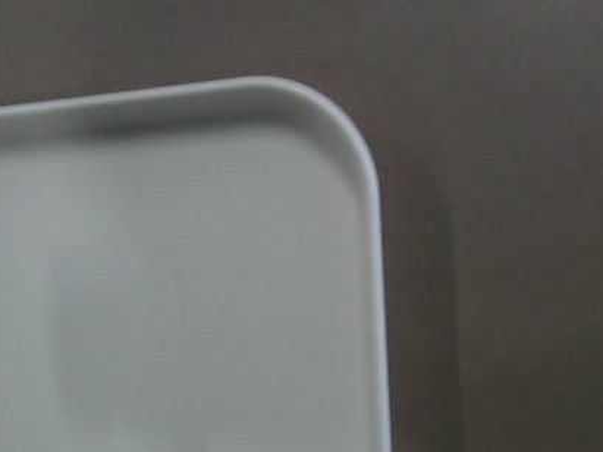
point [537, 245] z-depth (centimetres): 17.4
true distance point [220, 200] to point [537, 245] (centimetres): 8.7
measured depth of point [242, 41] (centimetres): 19.7
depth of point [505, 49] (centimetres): 17.7
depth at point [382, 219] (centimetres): 18.4
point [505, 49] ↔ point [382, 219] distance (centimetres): 5.6
